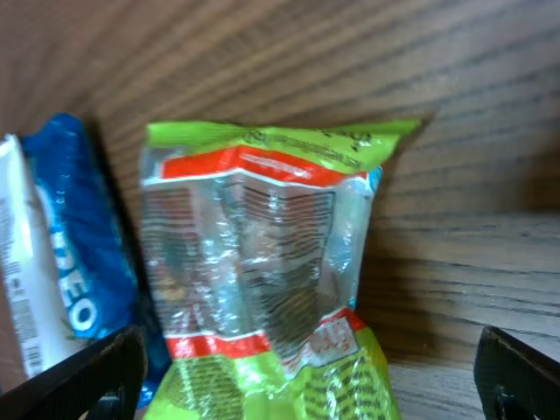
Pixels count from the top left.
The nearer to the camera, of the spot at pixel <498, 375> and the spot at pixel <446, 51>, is the spot at pixel <498, 375>.
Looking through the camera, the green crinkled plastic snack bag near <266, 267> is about 13.2 cm away.
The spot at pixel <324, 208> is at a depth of 12.2 cm.
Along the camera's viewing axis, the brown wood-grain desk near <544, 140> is 10.7 cm out.
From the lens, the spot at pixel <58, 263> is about 22.3 cm away.
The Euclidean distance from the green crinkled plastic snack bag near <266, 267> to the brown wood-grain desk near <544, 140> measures 9.6 cm.
